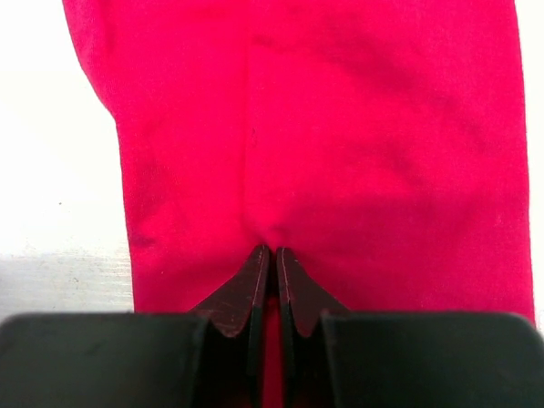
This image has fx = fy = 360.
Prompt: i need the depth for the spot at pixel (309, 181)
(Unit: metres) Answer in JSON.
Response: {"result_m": 0.148}

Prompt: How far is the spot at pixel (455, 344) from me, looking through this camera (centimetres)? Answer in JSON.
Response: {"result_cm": 3.1}

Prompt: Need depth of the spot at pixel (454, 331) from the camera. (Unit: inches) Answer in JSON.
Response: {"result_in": 1.2}

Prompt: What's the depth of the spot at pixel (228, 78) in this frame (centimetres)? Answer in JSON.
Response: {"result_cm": 15.4}

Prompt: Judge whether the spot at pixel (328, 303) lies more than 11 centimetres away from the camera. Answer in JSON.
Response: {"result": false}

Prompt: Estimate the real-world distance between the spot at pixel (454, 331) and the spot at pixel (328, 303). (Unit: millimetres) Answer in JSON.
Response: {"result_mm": 55}

